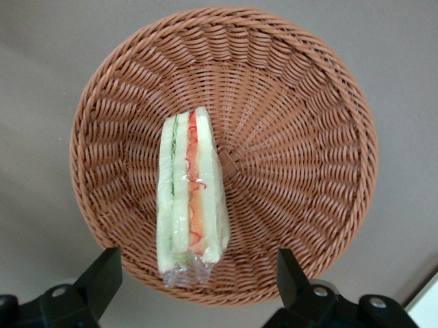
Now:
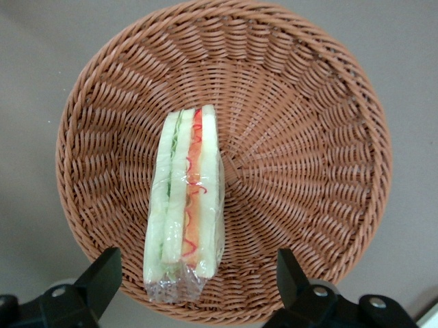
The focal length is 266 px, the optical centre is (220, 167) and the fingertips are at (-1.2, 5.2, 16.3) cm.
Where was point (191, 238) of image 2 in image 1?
[195, 229]
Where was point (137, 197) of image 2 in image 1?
[147, 199]
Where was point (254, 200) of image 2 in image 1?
[254, 189]
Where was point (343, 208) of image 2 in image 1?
[337, 187]
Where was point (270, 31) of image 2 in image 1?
[248, 31]
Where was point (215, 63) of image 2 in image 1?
[203, 67]
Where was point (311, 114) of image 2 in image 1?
[298, 103]
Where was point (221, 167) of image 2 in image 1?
[218, 162]
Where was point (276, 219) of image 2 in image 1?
[277, 204]
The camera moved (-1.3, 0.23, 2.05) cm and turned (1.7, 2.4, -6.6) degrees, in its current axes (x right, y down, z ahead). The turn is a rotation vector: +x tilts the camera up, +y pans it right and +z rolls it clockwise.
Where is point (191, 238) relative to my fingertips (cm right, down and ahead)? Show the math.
Match in image 1: (195, 229)
Lens distortion: small
Without the rotation = (195, 229) rotated by (-1.7, -2.4, 6.6) degrees = (176, 234)
Parallax in x = 176 − 191 = -15 px
Pixels from centre = 176 − 220 = -44 px
Depth = (focal length × move right − pixels from centre × move ahead) / parallax = (266 × (-1.3) − (-44) × 2.05) / (-15) = (-345.8 − (-90.2)) / (-15) = -255.6 / (-15) = 17.0 cm
Right of the camera = (x − centre x) × depth / focal length = (191 − 220) × 17.0 / 266 = -1.9 cm
Down from the camera = (y − centre y) × depth / focal length = (238 − 167) × 17.0 / 266 = 4.5 cm
Offset = (right, down, depth) − fingertips = (-1.9, 4.5, 17.0) − (-1.2, 5.2, 16.3) = (-0.7, -0.7, 0.7) cm
Would the fingertips close on that exact spot? maybe
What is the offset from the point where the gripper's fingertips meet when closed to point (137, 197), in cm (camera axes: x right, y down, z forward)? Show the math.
Match in image 1: (147, 199)
Lens distortion: small
Without the rotation = (147, 199) rotated by (-1.7, -2.4, 6.6) degrees = (131, 198)
Parallax in x = 131 − 137 = -6 px, too small to triangulate
Depth ≈ 28.1 cm
Right of the camera = (x − centre x) × depth / focal length = (137 − 220) × 28.1 / 266 = -8.8 cm
Down from the camera = (y − centre y) × depth / focal length = (197 − 167) × 28.1 / 266 = 3.2 cm
Offset = (right, down, depth) − fingertips = (-8.8, 3.2, 28.1) − (-1.2, 5.2, 16.3) = (-7.6, -2.0, 11.8) cm
Would the fingertips close on that exact spot? no
